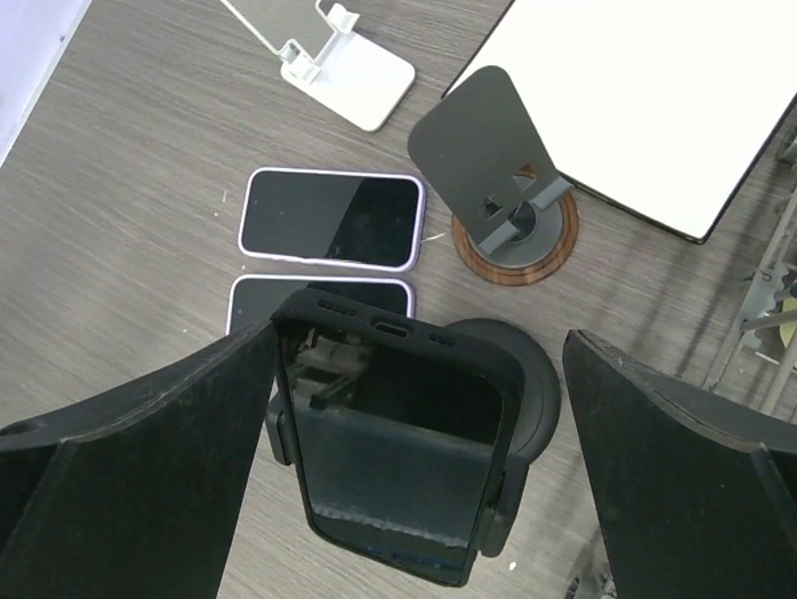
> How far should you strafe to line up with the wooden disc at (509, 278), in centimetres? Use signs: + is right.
6.2
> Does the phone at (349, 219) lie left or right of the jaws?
left
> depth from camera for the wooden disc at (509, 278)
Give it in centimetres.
37.9
